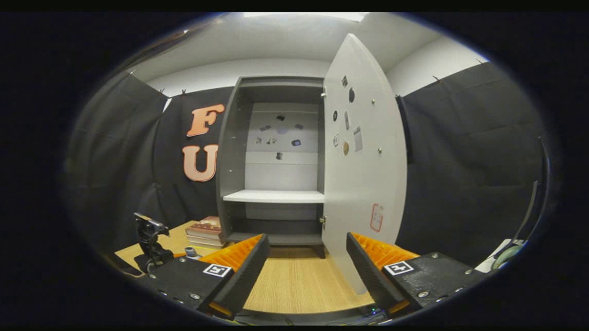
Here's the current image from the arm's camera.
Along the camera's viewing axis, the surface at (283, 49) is 56 centimetres out.
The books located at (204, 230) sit 23 centimetres from the camera.
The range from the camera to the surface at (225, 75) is 57 centimetres.
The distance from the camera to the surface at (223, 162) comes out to 19 centimetres.
